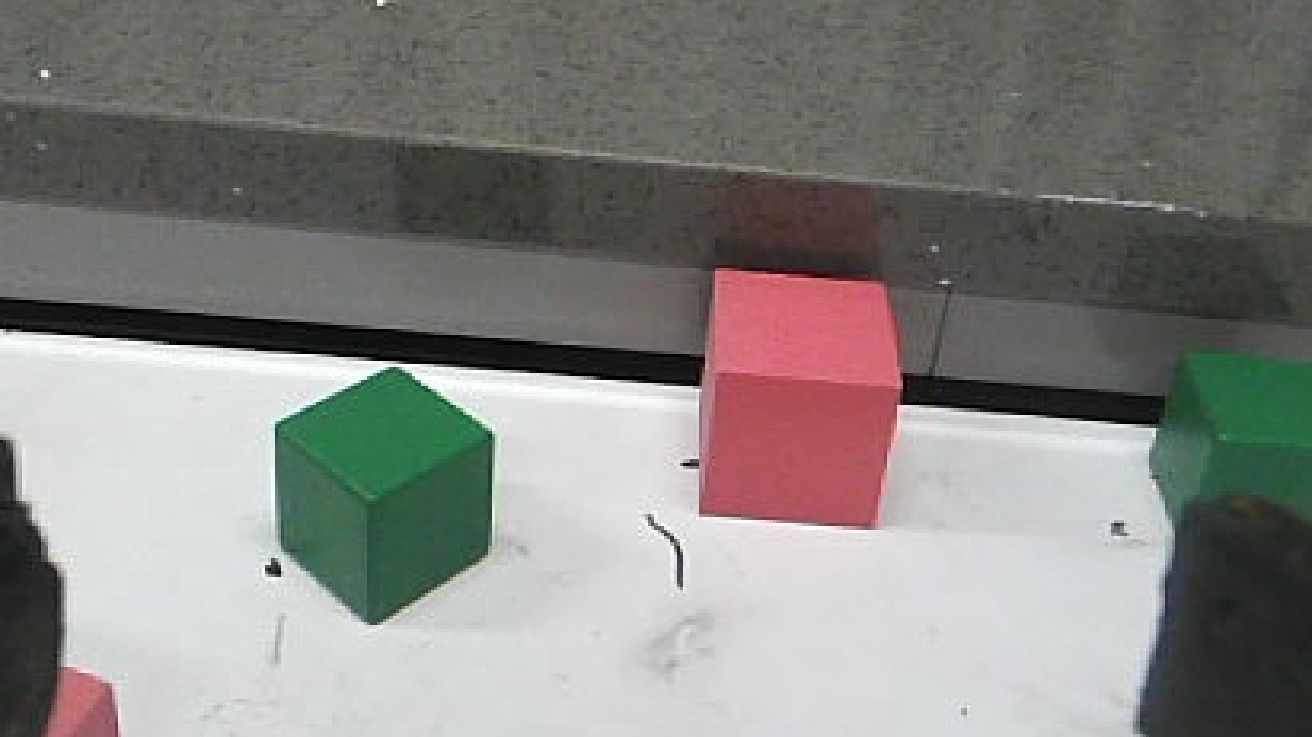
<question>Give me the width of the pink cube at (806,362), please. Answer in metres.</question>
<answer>About 0.061 metres, judging by the image.</answer>
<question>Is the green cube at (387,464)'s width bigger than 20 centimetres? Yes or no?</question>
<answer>no</answer>
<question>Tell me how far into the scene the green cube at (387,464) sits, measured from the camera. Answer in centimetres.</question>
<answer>The camera is 45.6 centimetres from the green cube at (387,464).</answer>
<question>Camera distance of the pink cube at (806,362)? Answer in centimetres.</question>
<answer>49.6 centimetres, roughly.</answer>
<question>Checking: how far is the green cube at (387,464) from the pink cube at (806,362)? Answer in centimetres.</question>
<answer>Looks like 13.5 centimetres.</answer>
